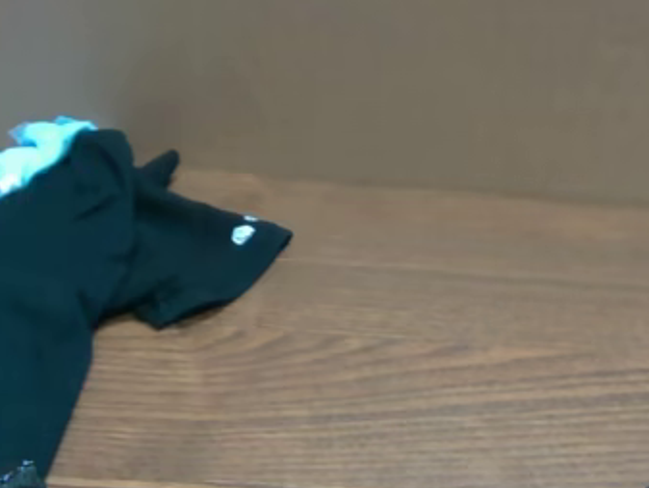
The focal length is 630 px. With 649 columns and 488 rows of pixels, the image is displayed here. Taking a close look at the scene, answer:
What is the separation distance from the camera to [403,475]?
30.1 centimetres

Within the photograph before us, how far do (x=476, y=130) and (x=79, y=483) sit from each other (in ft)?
1.479

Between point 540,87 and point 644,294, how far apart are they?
0.209m

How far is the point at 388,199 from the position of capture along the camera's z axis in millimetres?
587

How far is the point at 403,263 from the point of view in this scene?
1.586 ft

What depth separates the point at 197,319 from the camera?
0.400 m

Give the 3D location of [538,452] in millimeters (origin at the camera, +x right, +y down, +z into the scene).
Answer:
(113, 110, 321)

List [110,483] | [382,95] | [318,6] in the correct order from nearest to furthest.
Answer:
[110,483], [318,6], [382,95]

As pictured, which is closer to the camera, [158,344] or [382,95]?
[158,344]

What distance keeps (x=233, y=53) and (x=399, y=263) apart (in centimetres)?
23.6

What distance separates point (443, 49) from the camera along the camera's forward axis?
549mm

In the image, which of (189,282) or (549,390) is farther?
(189,282)

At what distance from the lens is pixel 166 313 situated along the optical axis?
0.387 metres

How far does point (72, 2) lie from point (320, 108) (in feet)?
0.733

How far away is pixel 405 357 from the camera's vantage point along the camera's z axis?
0.382m

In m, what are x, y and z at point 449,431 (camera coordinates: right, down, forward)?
(0.068, 0.101, 0.330)

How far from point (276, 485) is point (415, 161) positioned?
1.261 ft

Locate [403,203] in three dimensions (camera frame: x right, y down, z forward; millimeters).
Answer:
(74, -37, 581)

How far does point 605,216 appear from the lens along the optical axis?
0.591m

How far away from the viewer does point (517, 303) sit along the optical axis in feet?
1.460

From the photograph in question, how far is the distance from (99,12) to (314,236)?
10.26 inches

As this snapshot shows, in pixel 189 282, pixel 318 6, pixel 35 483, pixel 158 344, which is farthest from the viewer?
pixel 318 6

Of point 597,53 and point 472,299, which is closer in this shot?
point 472,299
